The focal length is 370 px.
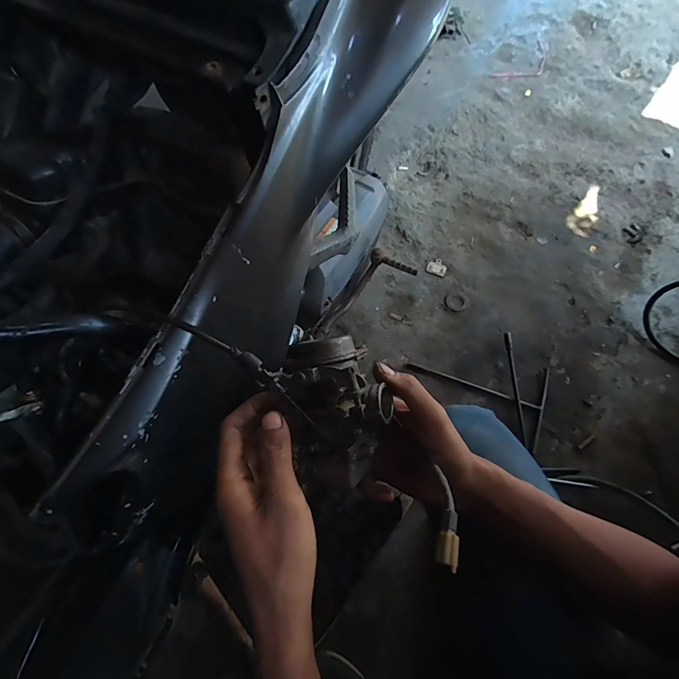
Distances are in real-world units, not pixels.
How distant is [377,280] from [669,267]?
736 mm

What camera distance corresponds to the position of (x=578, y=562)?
1.114 ft

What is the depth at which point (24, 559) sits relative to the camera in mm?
471

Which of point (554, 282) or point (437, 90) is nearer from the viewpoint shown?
point (554, 282)

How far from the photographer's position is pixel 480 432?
40.2 centimetres

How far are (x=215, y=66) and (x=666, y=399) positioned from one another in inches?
39.68

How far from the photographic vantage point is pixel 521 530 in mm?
335

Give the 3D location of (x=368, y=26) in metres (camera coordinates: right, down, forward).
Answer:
(0.023, -0.254, 0.297)

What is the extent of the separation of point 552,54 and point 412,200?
897 millimetres

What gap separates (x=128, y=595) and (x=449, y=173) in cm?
122.4

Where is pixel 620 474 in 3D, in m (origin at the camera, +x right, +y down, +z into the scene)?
(0.556, 0.268, 0.726)

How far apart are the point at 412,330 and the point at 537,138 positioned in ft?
2.71

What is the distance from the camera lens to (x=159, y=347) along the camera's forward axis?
28.4 centimetres

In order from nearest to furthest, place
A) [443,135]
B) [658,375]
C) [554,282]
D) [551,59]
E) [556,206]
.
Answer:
[658,375]
[554,282]
[556,206]
[443,135]
[551,59]

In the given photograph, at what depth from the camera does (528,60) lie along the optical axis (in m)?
1.34

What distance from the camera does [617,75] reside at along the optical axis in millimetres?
1278

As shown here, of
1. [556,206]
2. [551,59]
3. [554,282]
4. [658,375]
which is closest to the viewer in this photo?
[658,375]

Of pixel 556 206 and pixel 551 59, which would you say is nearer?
pixel 556 206

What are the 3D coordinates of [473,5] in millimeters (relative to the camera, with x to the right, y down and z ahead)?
(537, -1340, 1474)

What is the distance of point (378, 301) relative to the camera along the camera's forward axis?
93.5cm

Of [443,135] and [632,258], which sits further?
[443,135]

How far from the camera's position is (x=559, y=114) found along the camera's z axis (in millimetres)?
1228

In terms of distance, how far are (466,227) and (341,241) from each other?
2.412 ft
